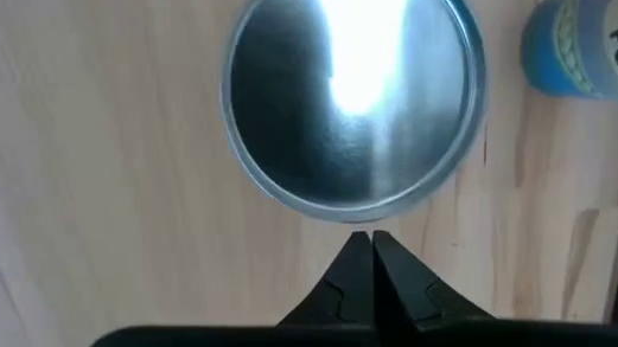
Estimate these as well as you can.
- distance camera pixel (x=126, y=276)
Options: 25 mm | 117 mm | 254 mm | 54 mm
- 254 mm
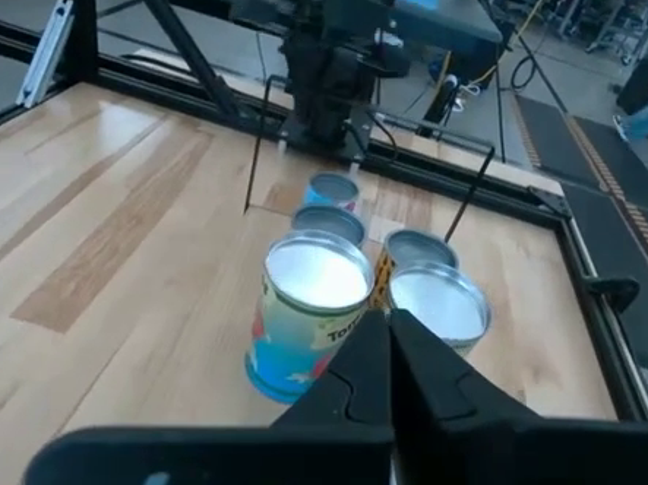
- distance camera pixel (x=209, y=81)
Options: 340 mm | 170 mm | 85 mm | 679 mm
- 679 mm
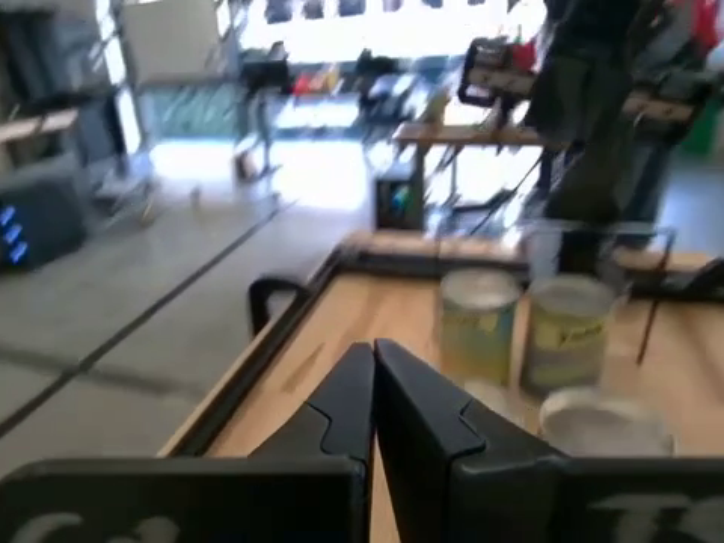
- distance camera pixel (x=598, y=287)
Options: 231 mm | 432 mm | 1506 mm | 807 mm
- 432 mm
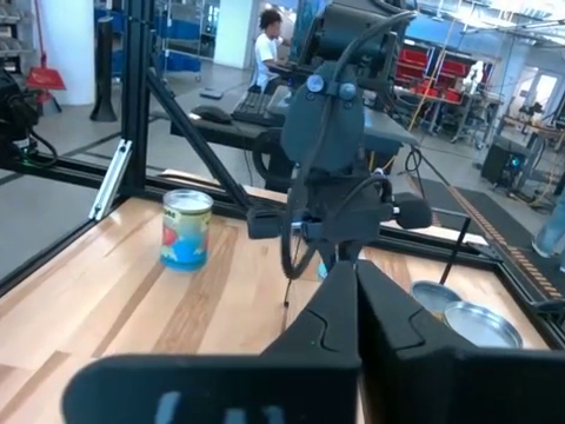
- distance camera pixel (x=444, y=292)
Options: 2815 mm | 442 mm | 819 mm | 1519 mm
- 442 mm
